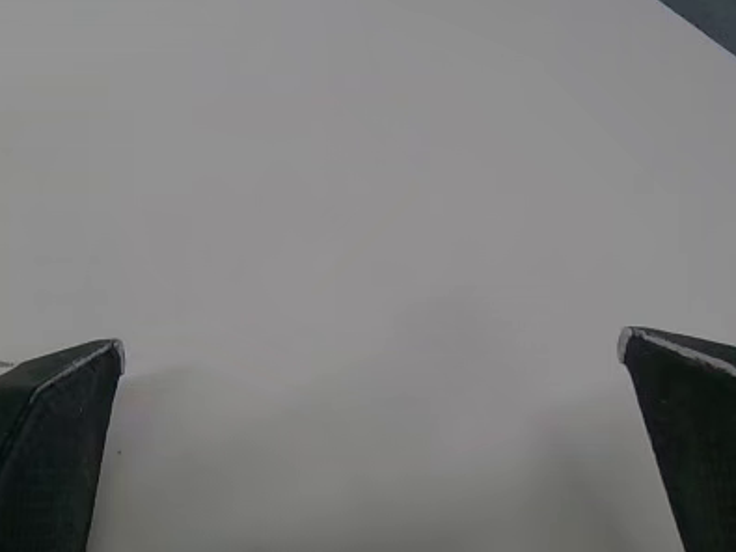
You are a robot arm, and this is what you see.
The camera sees the spot at pixel (364, 476) at a depth of 11cm.
The camera sees the spot at pixel (377, 409) at a depth of 12cm.
The camera sees the spot at pixel (86, 431) at a depth of 9cm.
The camera sees the spot at pixel (455, 418) at a depth of 12cm.
The camera sees the spot at pixel (518, 545) at a depth of 11cm.
The camera sees the spot at pixel (425, 493) at a depth of 11cm.
distance from the spot at pixel (716, 515) to the spot at pixel (377, 409) is roughly 5cm
